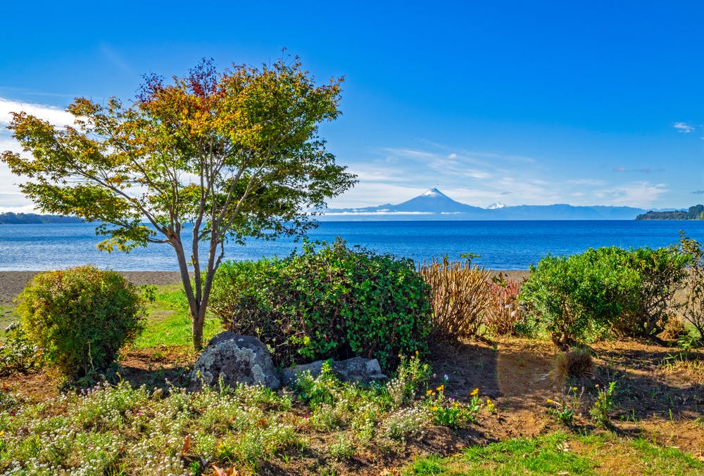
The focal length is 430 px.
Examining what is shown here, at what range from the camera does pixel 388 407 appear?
4.99m

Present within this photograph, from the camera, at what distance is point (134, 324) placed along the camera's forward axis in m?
6.52

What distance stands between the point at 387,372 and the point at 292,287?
1.83 meters

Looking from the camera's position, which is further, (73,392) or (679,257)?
(679,257)

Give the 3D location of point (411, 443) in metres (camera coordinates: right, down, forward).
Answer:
(0.59, 2.03, 4.21)

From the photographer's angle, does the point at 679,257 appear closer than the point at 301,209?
Yes

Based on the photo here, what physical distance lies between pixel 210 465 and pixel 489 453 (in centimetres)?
257

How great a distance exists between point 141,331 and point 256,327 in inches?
73.4

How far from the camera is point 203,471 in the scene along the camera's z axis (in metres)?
3.76

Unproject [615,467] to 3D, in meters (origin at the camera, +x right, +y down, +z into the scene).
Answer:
(2.30, 2.00, 3.72)

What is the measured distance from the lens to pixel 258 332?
6.32m

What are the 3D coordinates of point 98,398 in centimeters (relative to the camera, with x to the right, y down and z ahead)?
(-295, 187, 498)

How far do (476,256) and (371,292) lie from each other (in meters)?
3.09

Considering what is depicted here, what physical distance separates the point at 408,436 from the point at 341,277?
2517 millimetres

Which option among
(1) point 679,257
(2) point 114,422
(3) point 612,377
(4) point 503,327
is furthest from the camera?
(4) point 503,327

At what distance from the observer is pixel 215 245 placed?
7.89m

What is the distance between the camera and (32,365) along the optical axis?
677cm

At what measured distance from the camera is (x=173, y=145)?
7531mm

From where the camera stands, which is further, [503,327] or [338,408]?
[503,327]

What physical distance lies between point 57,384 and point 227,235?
530 cm

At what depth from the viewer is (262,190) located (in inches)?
346

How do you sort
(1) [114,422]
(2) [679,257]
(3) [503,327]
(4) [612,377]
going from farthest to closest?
1. (3) [503,327]
2. (2) [679,257]
3. (4) [612,377]
4. (1) [114,422]

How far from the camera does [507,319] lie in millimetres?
8742
